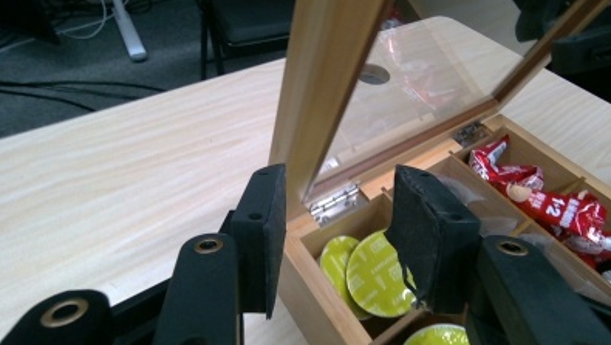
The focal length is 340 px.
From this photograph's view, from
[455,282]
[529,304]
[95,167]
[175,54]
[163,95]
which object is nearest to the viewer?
[529,304]

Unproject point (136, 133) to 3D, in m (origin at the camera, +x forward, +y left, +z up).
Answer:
(0.345, 0.172, 0.039)

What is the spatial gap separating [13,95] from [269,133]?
1458 mm

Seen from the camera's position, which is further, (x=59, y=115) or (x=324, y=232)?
(x=59, y=115)

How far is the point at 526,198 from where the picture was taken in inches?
8.49

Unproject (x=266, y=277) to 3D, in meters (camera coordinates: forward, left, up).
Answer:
(0.079, 0.009, -0.025)

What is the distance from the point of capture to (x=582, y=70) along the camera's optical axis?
0.688ft

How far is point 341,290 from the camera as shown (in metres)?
0.202

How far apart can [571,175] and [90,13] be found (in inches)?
85.25

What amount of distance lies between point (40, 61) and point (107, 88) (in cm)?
37.3

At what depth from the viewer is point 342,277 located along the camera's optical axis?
0.682ft

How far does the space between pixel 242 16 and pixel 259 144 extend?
29.91 inches

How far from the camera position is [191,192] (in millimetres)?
301

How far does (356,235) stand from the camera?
0.237m

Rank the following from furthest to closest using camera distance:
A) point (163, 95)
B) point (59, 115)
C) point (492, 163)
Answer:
point (59, 115)
point (163, 95)
point (492, 163)

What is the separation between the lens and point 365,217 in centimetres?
22.7

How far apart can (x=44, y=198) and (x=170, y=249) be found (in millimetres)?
125

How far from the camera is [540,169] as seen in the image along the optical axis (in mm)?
262

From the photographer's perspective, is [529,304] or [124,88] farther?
[124,88]

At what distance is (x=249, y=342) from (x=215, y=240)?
18.0 centimetres

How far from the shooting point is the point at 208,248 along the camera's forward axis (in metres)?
0.072

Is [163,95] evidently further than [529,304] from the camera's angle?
Yes

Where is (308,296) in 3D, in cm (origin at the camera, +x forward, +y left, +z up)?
(18.2, -0.2, -6.8)
